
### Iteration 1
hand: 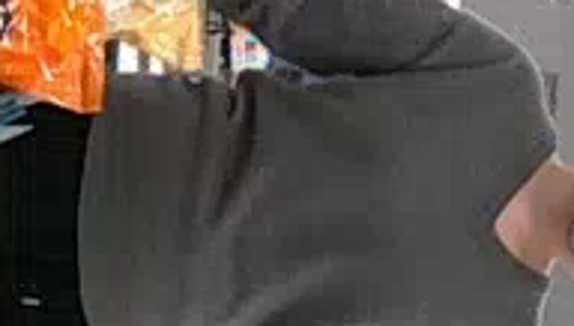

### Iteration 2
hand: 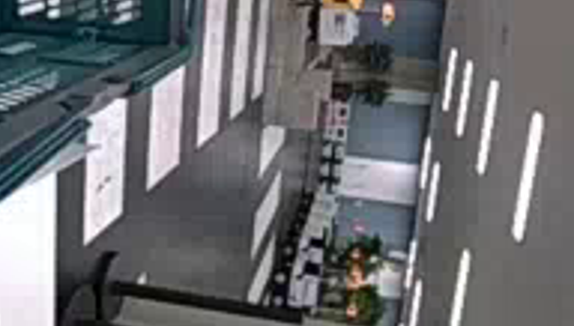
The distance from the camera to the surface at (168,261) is 3937 millimeters.
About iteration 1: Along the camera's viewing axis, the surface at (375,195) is 734 millimeters out.
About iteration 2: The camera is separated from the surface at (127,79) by 384 millimeters.
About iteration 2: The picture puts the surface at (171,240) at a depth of 3916 millimeters.
